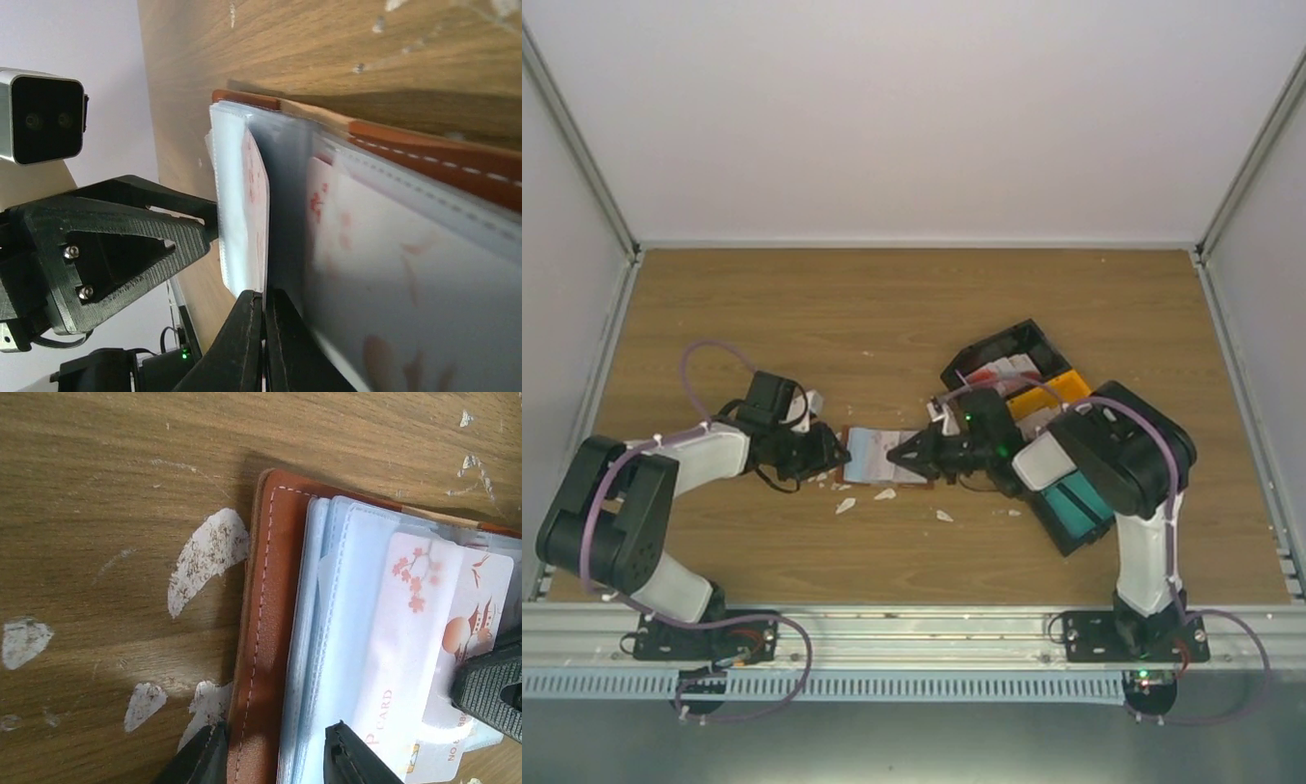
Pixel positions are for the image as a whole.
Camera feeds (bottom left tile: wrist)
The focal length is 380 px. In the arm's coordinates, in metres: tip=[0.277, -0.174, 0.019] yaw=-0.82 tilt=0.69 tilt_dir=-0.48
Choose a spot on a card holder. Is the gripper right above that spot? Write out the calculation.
Card holder: pixel (266, 570)
Spot straight below the gripper: (263, 739)
Gap right in the image: about 0.001 m
Gap up in the image: about 0.045 m
Image right, in the arm's axes = (cos(yaw), sin(yaw)) = (cos(-0.82), sin(-0.82)) = (0.682, -0.731)
Image up, in the arm's axes = (-sin(yaw), cos(yaw)) = (0.731, 0.682)
Move = gap right * image right + gap up * image up = 0.001 * (0.682, -0.731) + 0.045 * (0.731, 0.682) = (0.034, 0.030) m
Goal = tip + move = (0.277, -0.174) + (0.034, 0.030) = (0.311, -0.144) m
Length of the move = sqrt(0.034^2 + 0.030^2) = 0.045 m
Lined up (within 0.02 m)? 0.045 >= 0.02, so no
